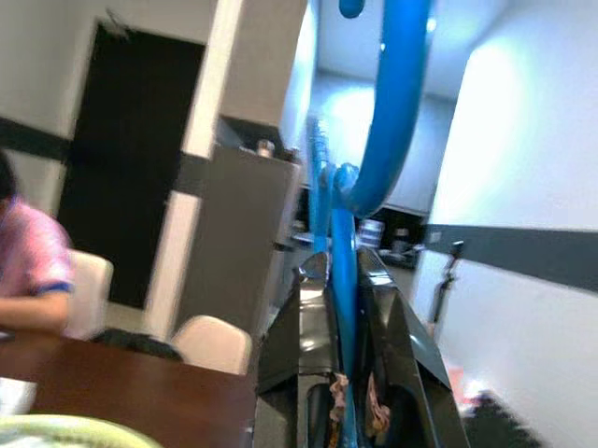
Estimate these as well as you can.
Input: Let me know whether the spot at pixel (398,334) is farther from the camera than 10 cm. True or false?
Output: false
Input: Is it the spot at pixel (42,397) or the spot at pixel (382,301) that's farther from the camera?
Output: The spot at pixel (42,397), by depth.
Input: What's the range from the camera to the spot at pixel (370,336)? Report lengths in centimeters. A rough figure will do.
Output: Looks like 7 cm.
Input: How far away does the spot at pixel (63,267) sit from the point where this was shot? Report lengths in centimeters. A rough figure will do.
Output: I'd estimate 92 cm.
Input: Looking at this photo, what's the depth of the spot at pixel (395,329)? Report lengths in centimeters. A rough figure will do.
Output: It's about 7 cm away.
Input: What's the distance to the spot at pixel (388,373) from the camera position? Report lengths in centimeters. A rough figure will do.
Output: Maybe 6 cm.
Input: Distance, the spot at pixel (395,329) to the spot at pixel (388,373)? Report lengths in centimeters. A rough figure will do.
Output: They're about 1 cm apart.
